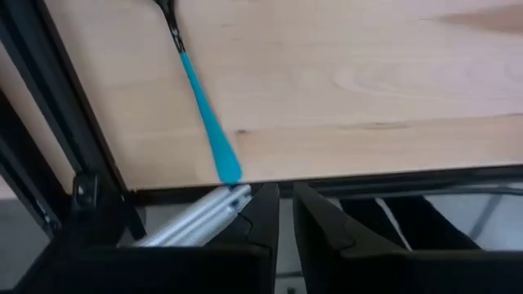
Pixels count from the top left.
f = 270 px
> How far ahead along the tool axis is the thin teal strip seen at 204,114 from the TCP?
About 97 millimetres.
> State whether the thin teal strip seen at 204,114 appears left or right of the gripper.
Left for the thin teal strip seen at 204,114.
